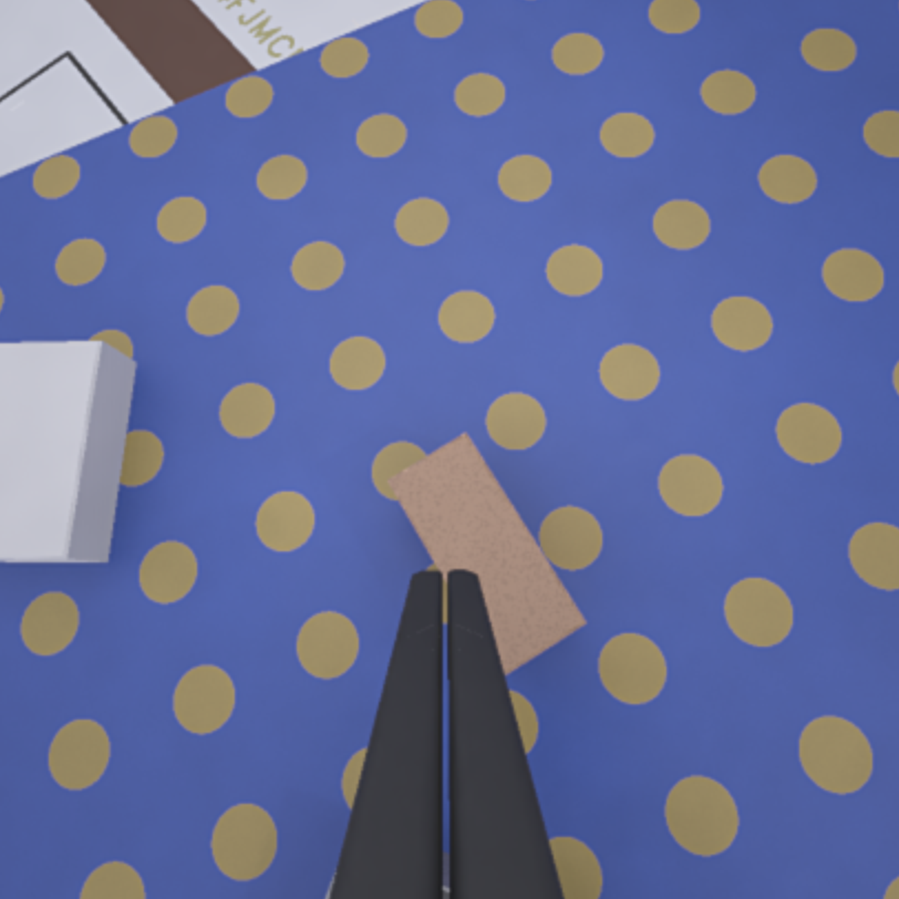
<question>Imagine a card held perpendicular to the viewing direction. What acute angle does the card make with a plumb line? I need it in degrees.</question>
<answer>77°</answer>
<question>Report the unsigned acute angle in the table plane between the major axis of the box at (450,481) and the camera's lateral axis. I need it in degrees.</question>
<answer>59°</answer>
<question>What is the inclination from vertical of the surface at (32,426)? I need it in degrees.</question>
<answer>90°</answer>
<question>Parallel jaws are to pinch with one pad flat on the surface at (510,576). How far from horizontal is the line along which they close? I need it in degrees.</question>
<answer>90°</answer>
